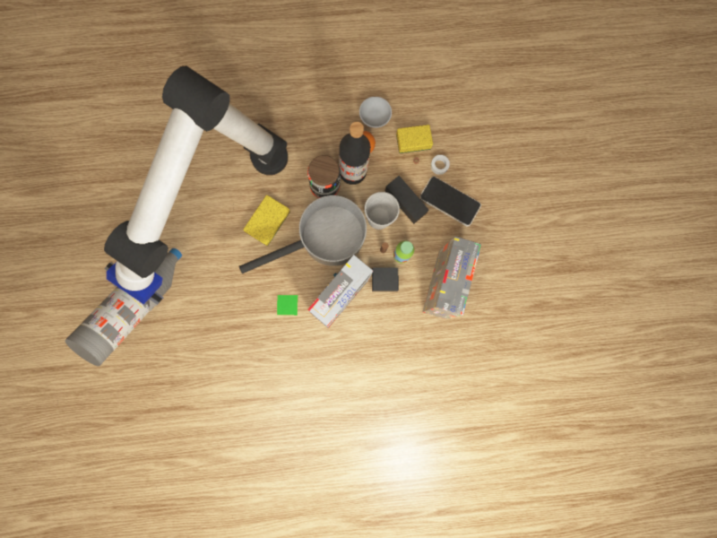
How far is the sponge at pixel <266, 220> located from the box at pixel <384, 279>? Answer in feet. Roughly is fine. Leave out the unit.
1
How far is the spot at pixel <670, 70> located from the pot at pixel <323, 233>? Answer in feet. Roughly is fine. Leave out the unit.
4
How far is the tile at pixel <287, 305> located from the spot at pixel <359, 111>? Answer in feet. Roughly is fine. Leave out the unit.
2
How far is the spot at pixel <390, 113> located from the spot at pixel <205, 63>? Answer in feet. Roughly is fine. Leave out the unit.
2
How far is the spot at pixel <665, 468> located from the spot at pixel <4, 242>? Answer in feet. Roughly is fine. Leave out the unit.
6
